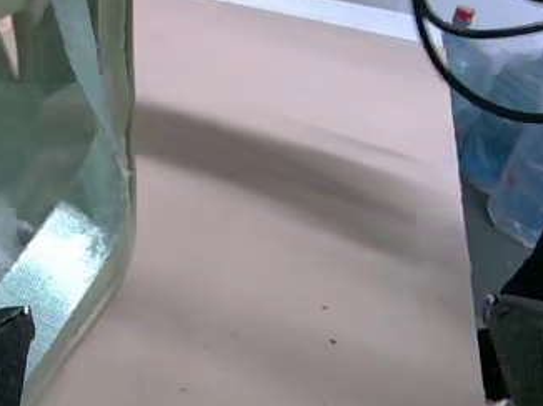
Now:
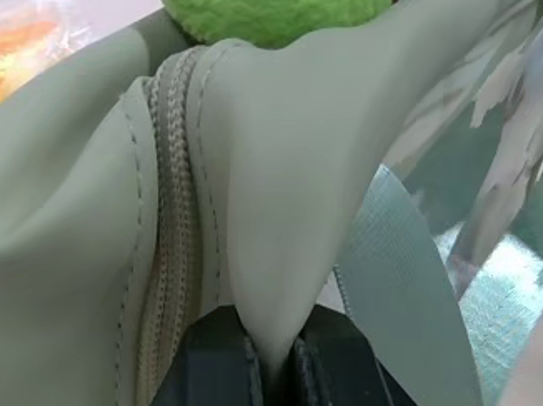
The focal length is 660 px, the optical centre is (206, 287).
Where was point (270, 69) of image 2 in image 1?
out of view
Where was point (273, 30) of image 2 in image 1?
out of view
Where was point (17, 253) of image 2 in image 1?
out of view
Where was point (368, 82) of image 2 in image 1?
out of view
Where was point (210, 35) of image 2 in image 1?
out of view
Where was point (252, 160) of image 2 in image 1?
out of view
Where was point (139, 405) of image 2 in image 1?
out of view
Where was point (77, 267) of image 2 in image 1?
out of view
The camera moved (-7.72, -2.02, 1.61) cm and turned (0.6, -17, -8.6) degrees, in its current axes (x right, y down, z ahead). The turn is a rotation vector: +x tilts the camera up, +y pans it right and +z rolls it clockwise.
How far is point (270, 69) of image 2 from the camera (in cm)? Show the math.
Same point in image 1: out of view, so can't triangulate
Depth ≈ 10.0 cm
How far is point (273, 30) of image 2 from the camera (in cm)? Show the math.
Same point in image 1: out of view, so can't triangulate
Depth ≈ 12.6 cm
